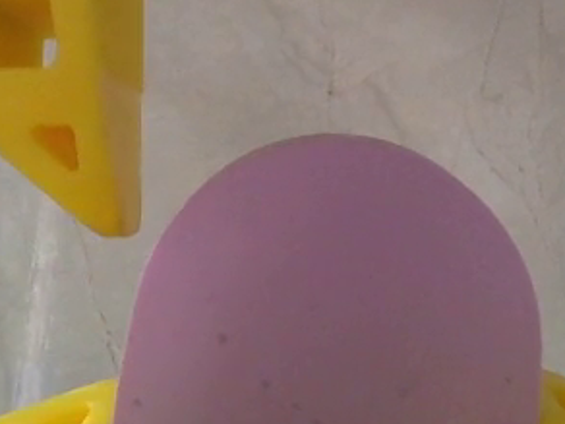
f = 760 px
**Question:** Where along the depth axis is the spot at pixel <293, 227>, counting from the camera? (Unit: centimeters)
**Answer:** 7 cm

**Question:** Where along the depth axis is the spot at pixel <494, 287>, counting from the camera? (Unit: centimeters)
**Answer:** 7 cm

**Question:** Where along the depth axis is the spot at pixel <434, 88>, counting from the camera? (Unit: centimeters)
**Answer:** 34 cm

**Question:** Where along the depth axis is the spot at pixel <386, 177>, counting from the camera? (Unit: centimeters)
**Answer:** 7 cm

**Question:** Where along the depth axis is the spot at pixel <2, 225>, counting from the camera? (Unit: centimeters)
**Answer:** 33 cm

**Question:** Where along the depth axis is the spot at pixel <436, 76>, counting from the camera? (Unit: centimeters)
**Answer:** 34 cm

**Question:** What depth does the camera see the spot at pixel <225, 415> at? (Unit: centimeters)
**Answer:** 7 cm

